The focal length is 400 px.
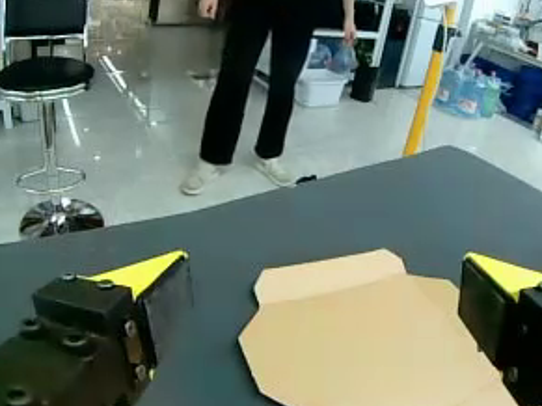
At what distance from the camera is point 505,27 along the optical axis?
361.2cm

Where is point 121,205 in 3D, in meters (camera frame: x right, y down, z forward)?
(-0.683, 0.037, 1.724)

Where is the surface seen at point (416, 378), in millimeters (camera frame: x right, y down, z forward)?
(127, 173, 329)

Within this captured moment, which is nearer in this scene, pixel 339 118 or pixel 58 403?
pixel 58 403

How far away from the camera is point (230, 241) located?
0.475 metres

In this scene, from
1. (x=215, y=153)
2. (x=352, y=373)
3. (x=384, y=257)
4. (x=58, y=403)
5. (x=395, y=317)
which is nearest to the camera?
(x=58, y=403)

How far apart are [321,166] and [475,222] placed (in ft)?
5.720

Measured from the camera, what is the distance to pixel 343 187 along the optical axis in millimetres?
614

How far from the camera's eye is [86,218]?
4.980ft

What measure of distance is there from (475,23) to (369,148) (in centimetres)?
270.7

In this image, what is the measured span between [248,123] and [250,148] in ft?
0.875

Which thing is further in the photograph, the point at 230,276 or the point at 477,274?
the point at 230,276

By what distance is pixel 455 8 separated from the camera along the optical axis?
2.865ft

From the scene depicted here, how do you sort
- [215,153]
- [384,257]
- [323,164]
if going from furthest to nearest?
[323,164]
[215,153]
[384,257]

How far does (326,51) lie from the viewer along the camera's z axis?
10.320 feet

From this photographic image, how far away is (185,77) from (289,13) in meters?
1.907

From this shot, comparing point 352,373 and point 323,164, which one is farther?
point 323,164

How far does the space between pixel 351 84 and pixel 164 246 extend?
329.4 centimetres

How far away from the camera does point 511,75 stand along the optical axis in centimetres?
368.4

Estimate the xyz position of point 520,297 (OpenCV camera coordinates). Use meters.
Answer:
(0.055, 0.024, 0.075)

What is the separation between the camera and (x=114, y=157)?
2.024 metres

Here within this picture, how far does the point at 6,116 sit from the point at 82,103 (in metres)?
0.639

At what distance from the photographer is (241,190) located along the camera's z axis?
1980 millimetres
